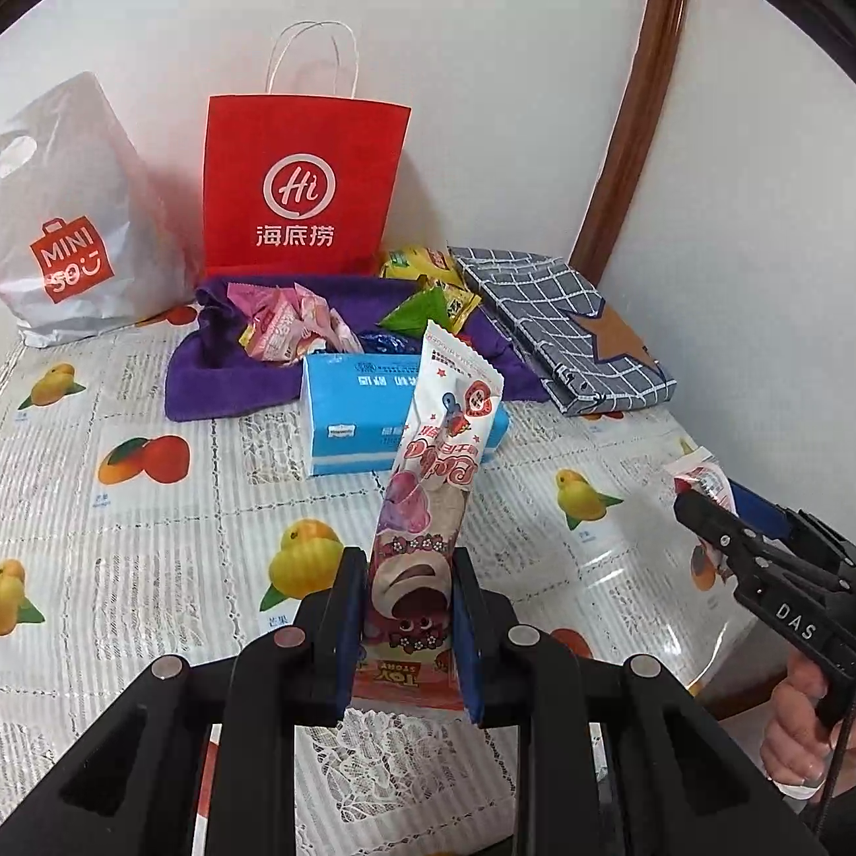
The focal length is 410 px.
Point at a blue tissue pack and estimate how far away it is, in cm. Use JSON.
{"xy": [353, 398], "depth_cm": 28.8}
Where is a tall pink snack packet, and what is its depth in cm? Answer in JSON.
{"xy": [408, 666], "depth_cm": 9.8}
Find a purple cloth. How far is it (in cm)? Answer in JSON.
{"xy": [210, 381], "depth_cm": 30.9}
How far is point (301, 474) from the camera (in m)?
0.307
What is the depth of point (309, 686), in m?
0.065
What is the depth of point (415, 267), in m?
0.533
